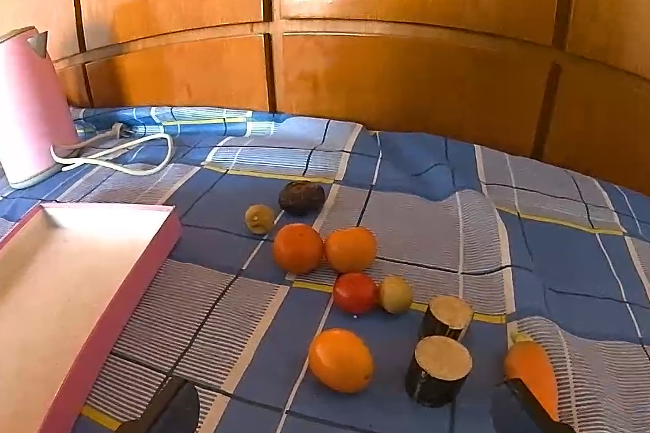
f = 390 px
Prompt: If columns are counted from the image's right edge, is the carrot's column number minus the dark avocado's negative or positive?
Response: Negative

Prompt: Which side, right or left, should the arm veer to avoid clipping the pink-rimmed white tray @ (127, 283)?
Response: Right

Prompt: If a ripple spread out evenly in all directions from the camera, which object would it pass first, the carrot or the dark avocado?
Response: The carrot

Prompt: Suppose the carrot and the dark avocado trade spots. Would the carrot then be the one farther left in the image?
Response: Yes

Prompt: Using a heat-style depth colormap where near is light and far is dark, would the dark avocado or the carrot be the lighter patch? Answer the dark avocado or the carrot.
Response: The carrot

